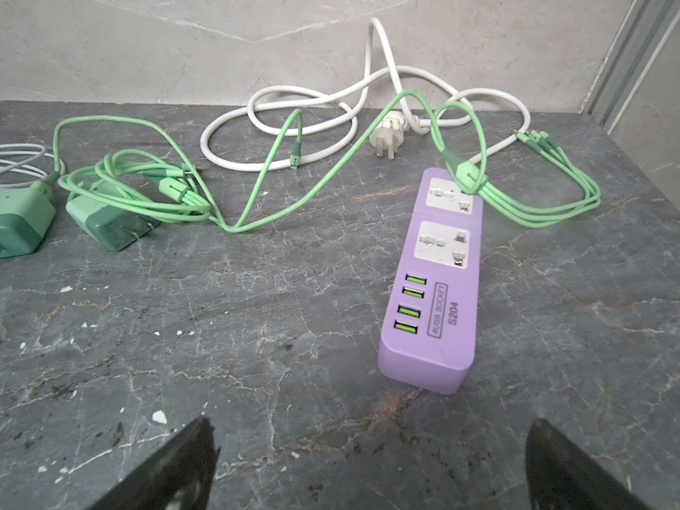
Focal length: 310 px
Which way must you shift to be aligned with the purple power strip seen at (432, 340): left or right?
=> right
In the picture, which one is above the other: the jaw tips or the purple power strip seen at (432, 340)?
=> the purple power strip seen at (432, 340)
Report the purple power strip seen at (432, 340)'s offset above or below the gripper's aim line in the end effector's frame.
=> 2.5 centimetres down
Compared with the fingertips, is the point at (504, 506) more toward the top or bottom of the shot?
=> bottom
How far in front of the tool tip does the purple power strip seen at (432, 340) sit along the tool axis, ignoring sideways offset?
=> ~6.4 centimetres
